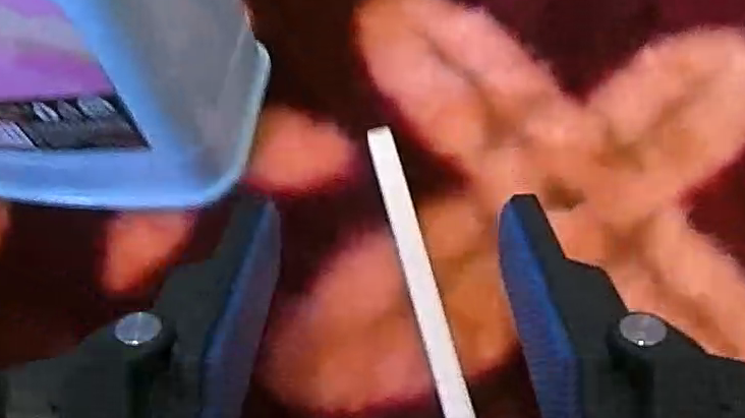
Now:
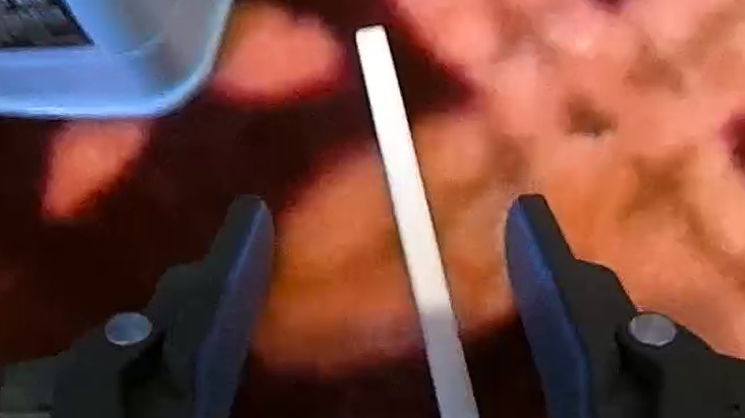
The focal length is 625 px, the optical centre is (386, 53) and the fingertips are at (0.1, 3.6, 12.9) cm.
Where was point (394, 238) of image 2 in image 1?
[405, 297]
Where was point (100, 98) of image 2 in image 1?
[150, 192]
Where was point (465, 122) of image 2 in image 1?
[460, 203]
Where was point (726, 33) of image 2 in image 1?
[681, 115]
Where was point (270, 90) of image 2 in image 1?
[294, 182]
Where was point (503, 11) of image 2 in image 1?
[489, 110]
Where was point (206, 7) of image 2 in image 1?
[239, 114]
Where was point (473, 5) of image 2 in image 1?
[464, 106]
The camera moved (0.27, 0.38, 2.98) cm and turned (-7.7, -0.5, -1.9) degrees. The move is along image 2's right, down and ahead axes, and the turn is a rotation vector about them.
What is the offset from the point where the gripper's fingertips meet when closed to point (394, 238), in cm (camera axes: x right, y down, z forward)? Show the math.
Same point in image 1: (405, 297)
Lens distortion: too large to triangulate
Depth ≈ 12.1 cm
Right of the camera = (x − centre x) × depth ÷ focal length = (394 − 386) × 12.1 ÷ 625 = 0.2 cm
Down from the camera = (y − centre y) × depth ÷ focal length = (238 − 53) × 12.1 ÷ 625 = 3.6 cm
Offset = (right, down, depth) − fingertips = (0.2, 3.6, 12.1) − (0.1, 3.6, 12.9) = (0.1, 0.0, -0.8) cm
Is that point where the fingertips would close? yes
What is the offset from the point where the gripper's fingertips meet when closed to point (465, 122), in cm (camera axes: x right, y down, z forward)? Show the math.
Same point in image 1: (460, 203)
Lens distortion: small
Without the rotation = (460, 203) rotated by (7.7, 0.5, 1.9) degrees = (460, 119)
Parallax in x = 460 − 465 = -5 px, too small to triangulate
Depth ≈ 13.5 cm
Right of the camera = (x − centre x) × depth ÷ focal length = (465 − 386) × 13.5 ÷ 625 = 1.7 cm
Down from the camera = (y − centre y) × depth ÷ focal length = (122 − 53) × 13.5 ÷ 625 = 1.5 cm
Offset = (right, down, depth) − fingertips = (1.7, 1.5, 13.5) − (0.1, 3.6, 12.9) = (1.6, -2.1, 0.6) cm
Is that point where the fingertips would close? no
